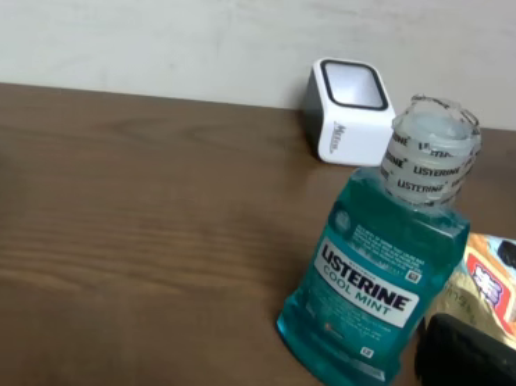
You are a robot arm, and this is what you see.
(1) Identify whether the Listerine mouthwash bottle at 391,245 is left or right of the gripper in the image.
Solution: The answer is right.
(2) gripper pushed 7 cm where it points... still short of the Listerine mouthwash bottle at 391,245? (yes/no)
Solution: yes
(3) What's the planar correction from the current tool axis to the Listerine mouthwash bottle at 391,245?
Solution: Move the gripper 9.4 cm right and 5.2 cm down.
